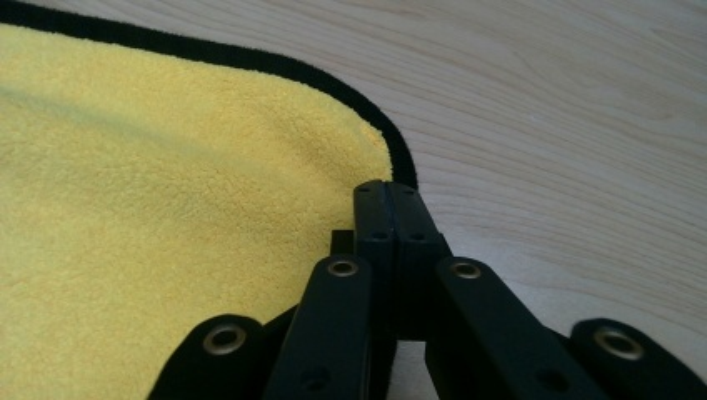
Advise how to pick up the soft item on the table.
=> Pinch it firmly by its edge or corner and lift slowly so that it doesn't slip out.
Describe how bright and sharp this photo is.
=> The photo is somewhat dim and slightly soft, with the gripper in dark shadow, but the main shapes are clear.
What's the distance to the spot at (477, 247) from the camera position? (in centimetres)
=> 11.6
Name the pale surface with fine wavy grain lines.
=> a wood-grain tabletop or similar flat surface
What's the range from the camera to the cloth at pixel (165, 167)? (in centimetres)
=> 9.0
